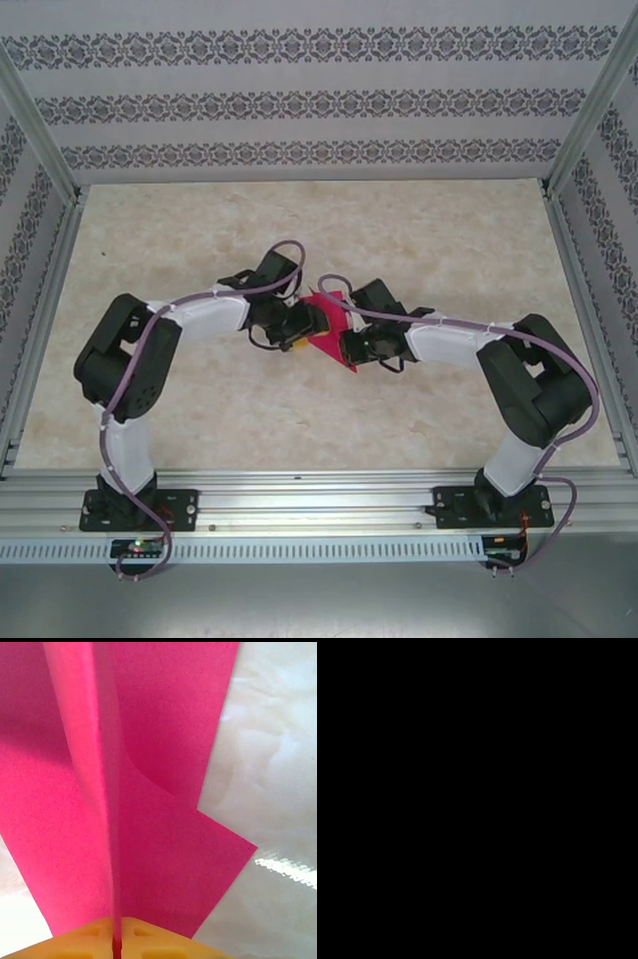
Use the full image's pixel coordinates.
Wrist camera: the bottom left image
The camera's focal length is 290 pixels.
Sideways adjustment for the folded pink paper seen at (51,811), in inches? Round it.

left by 1 in

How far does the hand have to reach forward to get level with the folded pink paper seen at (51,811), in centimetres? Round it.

roughly 3 cm

